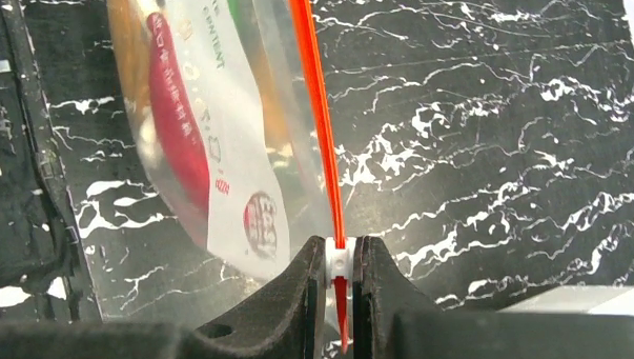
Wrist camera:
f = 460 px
Pixel (211, 20) lies at roughly 18.1 cm from the camera.
Pixel (508, 281) appears at a camera distance of 47.6 cm.
The direct distance between pixel (127, 320) and pixel (268, 46) works out to 27.8 cm.
The distance between the camera and pixel (127, 320) comes out to 35.8 cm.
From the viewpoint of this photo, pixel (268, 46) is 16.2 cm away.
Of the two, pixel (360, 124) and pixel (546, 198), the one nearest the camera is pixel (360, 124).
As far as I can tell, pixel (507, 3) is 51.8 cm from the camera.
The direct distance between pixel (507, 3) and pixel (211, 20) works out to 45.3 cm.
